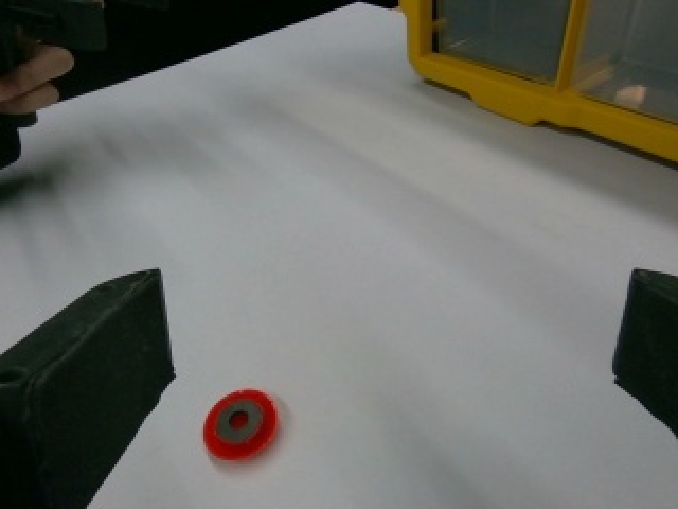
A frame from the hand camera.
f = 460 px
Query: 20 inches — is the spot at (352, 73) closer than that to the camera? Reply YES or NO.
Result: YES.
Query: How far into the scene is the spot at (422, 300), counting from the camera?
Result: 8.5 inches.
Query: Now determine: the spot at (193, 312) or the spot at (223, 158), which is farther from the camera?
Result: The spot at (223, 158).
Query: For the spot at (384, 128) and the spot at (632, 30), whose distance to the camera is larger?
Result: The spot at (384, 128).
Query: Depth to the spot at (30, 370), please.
Result: 2.4 inches.
